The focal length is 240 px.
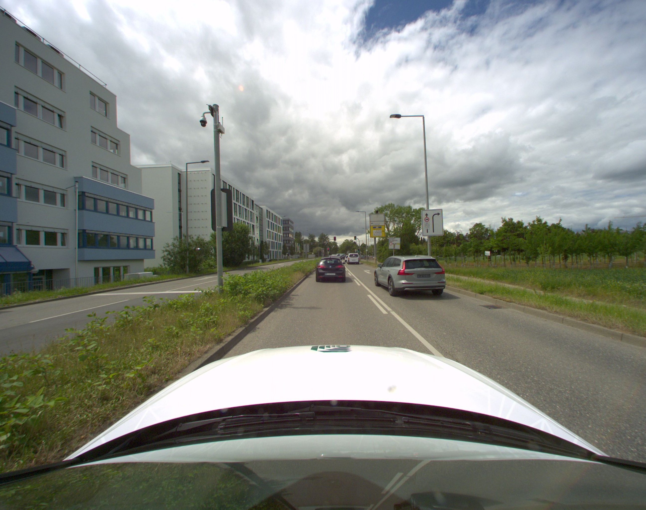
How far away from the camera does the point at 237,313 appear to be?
16.8 feet

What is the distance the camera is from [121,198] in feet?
90.4

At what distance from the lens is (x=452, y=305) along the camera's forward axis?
23.0 ft

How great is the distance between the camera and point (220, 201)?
773 centimetres

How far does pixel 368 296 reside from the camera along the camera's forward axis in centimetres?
876

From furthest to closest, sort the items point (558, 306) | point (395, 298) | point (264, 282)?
point (395, 298) > point (264, 282) > point (558, 306)

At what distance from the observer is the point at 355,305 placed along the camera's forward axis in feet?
23.8

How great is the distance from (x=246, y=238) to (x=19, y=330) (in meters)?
26.3

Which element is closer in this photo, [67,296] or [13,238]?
[67,296]

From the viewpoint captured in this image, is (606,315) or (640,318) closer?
(640,318)

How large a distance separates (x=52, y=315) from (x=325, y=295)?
8.25 m

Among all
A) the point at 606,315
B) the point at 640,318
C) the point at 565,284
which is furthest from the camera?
the point at 565,284

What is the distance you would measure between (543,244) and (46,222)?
4755cm

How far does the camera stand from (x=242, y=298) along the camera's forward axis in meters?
6.11

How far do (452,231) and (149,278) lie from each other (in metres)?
70.5

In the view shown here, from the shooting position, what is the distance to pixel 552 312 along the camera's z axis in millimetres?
5398

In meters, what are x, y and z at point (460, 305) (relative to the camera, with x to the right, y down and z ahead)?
(3.81, 1.48, 6.91)

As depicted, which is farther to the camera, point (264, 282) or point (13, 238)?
point (13, 238)

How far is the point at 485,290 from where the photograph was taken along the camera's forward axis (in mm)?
7967

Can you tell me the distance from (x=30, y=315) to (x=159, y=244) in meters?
43.0

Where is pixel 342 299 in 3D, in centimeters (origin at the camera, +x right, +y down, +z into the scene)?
(51, 157, 840)

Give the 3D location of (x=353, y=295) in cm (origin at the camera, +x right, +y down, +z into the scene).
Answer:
(100, 155, 916)

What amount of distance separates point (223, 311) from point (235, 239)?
83.2 feet
